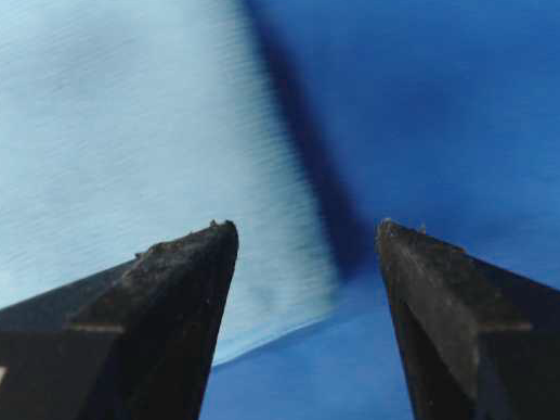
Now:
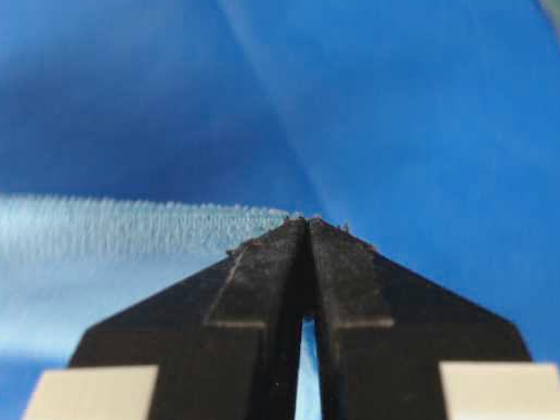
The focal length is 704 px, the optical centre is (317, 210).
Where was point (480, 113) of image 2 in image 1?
out of view
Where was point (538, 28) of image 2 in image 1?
out of view
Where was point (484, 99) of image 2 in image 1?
out of view
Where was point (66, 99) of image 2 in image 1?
out of view
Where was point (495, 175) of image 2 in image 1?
out of view
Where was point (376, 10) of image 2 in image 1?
out of view
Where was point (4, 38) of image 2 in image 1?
out of view
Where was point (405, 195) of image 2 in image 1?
out of view
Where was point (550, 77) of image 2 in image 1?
out of view
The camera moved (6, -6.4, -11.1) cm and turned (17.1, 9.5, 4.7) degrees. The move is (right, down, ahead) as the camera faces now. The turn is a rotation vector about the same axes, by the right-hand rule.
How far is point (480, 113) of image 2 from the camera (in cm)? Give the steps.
Match in image 1: out of view, so can't triangulate
Estimated depth ~ 36.7 cm
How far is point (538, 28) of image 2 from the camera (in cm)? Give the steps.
Match in image 1: out of view, so can't triangulate
Estimated depth ~ 38.3 cm
